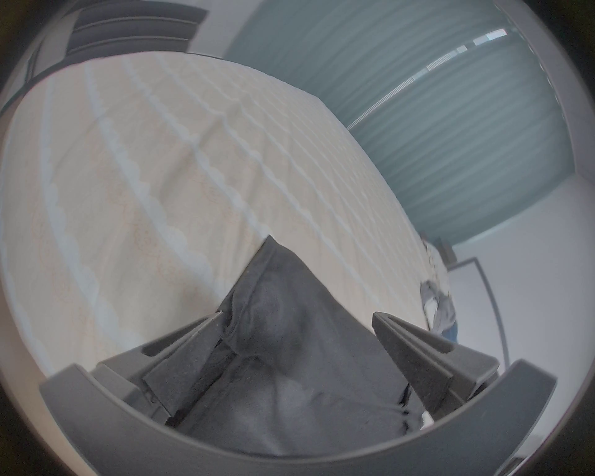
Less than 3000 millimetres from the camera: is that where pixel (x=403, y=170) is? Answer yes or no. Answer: Yes
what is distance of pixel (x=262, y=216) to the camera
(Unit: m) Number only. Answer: 0.181
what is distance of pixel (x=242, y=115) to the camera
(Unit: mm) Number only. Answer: 237
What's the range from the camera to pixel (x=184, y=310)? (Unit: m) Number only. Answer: 0.094
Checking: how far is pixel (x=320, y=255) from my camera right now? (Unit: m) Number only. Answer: 0.221
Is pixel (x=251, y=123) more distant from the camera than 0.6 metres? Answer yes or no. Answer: No
